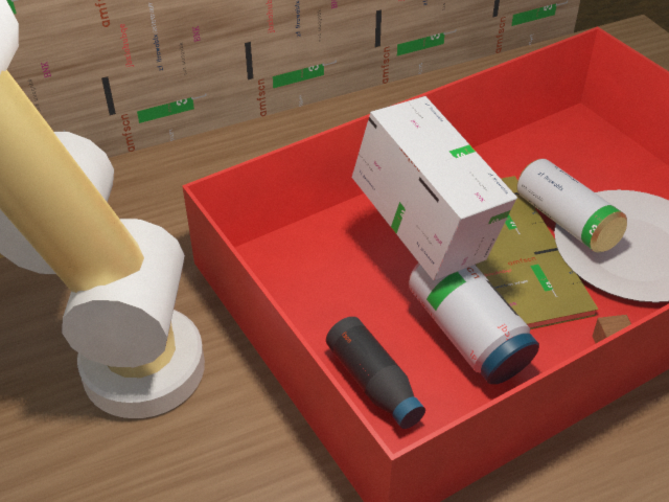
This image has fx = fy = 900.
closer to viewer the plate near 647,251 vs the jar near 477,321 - the jar
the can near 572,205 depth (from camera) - 40.5 inches
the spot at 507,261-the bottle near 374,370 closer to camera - the bottle near 374,370
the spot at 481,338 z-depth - 35.0 inches
